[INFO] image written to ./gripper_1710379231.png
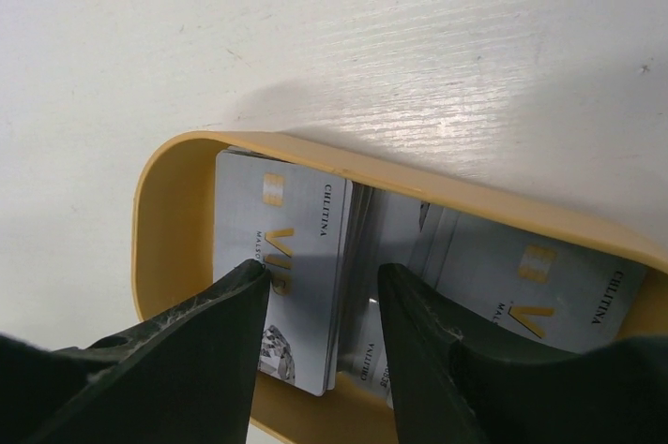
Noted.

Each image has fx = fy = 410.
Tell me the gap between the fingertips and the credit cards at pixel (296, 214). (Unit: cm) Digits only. 2.5
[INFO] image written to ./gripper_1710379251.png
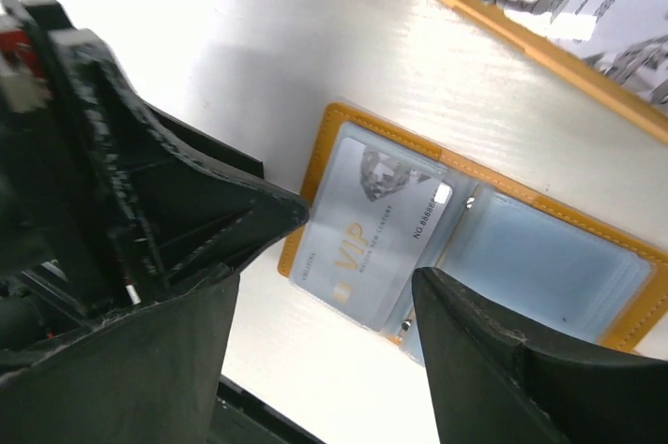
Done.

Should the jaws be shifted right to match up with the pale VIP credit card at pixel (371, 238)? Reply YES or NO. YES
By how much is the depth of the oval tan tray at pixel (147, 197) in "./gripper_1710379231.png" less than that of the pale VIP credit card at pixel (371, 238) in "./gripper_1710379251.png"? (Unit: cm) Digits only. 3.8
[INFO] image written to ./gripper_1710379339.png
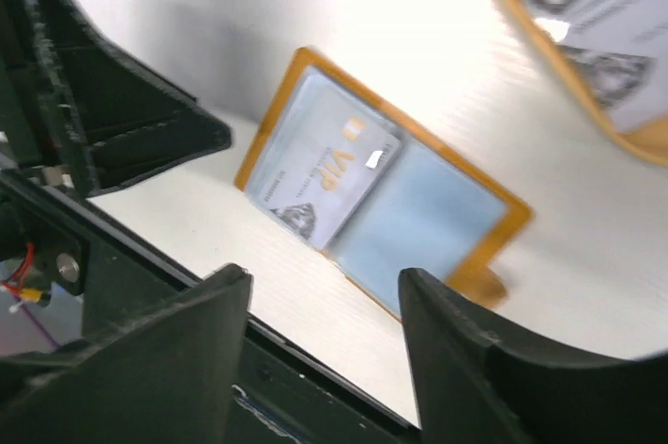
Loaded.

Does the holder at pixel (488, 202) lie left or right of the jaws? right
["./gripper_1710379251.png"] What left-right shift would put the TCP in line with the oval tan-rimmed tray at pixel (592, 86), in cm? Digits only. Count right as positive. 9.1
